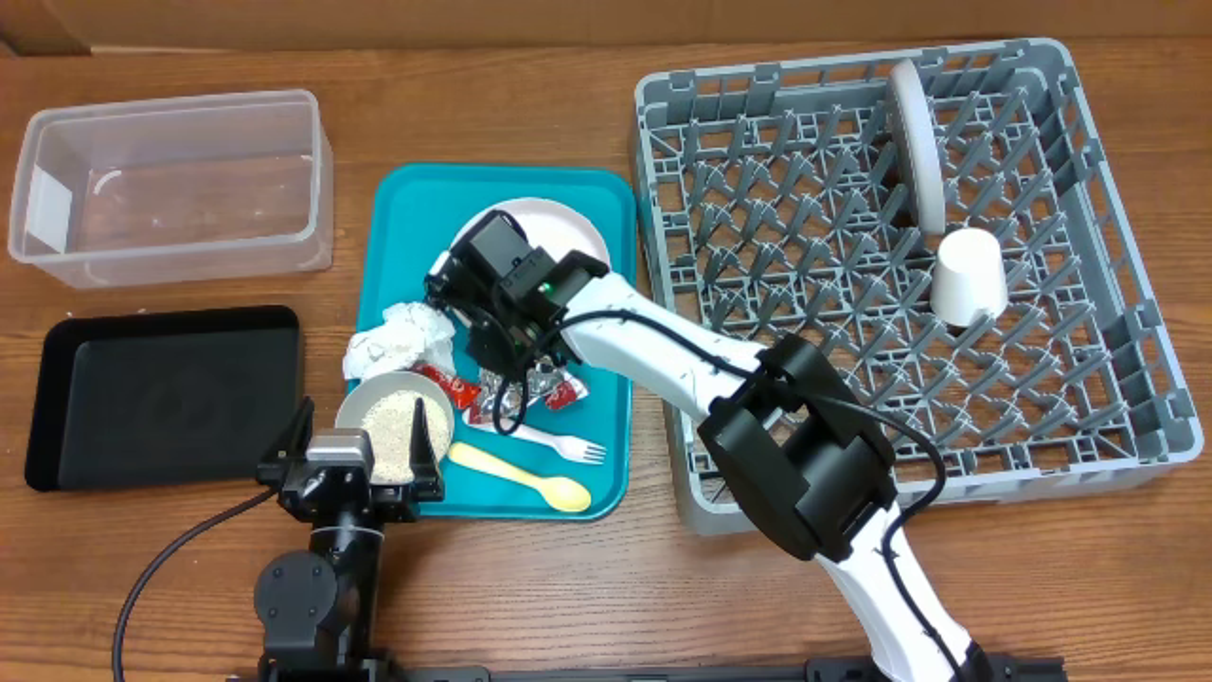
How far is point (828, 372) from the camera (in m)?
0.541
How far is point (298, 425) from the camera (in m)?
0.730
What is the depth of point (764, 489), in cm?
52.7
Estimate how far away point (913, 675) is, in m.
0.651
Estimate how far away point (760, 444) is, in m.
0.525
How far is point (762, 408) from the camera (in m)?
0.563
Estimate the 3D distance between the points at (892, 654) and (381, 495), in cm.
41.3
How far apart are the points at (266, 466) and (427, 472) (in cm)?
12.8
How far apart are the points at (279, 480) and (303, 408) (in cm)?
6.9
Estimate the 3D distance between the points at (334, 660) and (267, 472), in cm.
16.5
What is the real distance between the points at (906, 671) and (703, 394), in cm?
29.1
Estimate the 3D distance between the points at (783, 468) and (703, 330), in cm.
11.3
